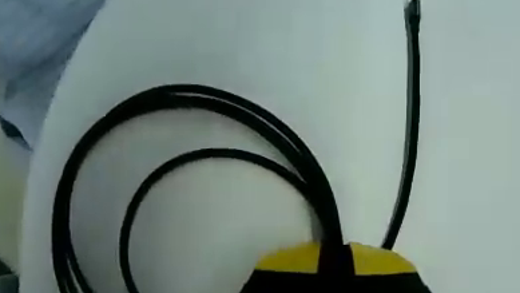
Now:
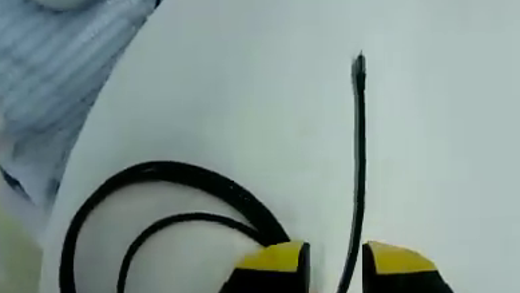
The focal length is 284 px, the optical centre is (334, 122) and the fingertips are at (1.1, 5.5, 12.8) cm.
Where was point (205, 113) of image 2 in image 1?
[215, 39]
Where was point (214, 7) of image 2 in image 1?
out of view
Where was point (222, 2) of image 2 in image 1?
out of view
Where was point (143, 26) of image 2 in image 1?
out of view
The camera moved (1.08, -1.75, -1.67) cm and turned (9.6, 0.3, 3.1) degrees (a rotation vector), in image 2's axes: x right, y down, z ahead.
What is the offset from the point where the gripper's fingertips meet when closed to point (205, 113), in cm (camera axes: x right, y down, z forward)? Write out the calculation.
In image 1: (215, 39)
Lens distortion: too large to triangulate
Depth by eye ~ 18.2 cm
Right of the camera ~ -9.0 cm
Down from the camera ~ -0.6 cm
From the fingertips = (right, down, depth) - fingertips = (-9.0, -0.6, 18.2) - (1.1, 5.5, 12.8) = (-10.1, -6.1, 5.4) cm
Is that point where the fingertips would close? no
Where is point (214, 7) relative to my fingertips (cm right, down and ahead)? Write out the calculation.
In image 1: out of view, so can't triangulate
Depth by eye ~ 23.8 cm
Right of the camera ~ -11.5 cm
Down from the camera ~ -11.0 cm
From the fingertips = (right, down, depth) - fingertips = (-11.5, -11.0, 23.8) - (1.1, 5.5, 12.8) = (-12.6, -16.5, 11.0) cm
Is that point where the fingertips would close? no
